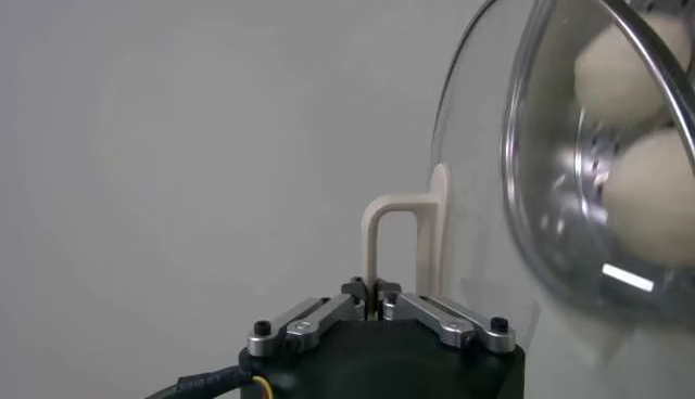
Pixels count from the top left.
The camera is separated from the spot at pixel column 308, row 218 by 0.566 metres.
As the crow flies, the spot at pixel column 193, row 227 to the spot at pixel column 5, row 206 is 0.289 metres.
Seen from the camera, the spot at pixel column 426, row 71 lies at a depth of 0.507 metres.
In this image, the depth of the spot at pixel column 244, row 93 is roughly 0.517 metres.
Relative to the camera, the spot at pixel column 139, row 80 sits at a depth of 0.512 metres.
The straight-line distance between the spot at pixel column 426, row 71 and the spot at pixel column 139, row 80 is 0.414 metres.
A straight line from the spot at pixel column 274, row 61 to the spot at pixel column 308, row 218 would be 0.238 metres long.
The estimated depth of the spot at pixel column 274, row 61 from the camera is 0.505 metres.
